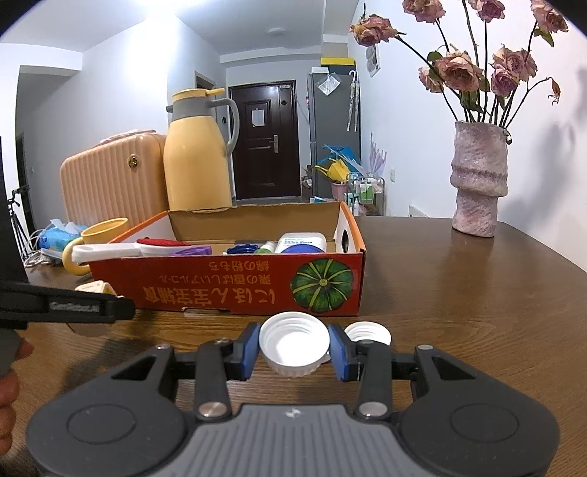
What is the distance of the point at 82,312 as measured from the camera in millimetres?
124

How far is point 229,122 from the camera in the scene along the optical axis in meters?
4.300

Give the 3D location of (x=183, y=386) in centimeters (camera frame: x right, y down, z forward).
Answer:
(-8.5, 9.2, 18.1)

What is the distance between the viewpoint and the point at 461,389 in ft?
0.187

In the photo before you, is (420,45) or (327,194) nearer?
(420,45)

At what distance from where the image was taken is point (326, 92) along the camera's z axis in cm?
256.8

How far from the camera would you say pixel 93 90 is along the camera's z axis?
6.801ft

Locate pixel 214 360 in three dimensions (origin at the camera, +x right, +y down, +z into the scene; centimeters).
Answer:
(-2.6, 3.1, 8.2)

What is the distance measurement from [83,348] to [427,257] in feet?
1.620

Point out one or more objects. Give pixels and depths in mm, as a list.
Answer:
- pink vase [479,180]: 436 mm
- upturned white bottle cap [293,343]: 137 mm
- box [219,289]: 269 mm

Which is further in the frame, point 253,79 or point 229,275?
point 253,79

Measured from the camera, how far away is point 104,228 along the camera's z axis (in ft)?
1.419

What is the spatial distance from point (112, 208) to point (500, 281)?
757 mm

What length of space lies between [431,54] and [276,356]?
0.529 m

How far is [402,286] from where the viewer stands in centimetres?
32.6

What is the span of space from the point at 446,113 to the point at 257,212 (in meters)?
1.001

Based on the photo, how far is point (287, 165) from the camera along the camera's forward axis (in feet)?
14.837

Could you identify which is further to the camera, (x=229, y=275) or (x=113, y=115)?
(x=113, y=115)
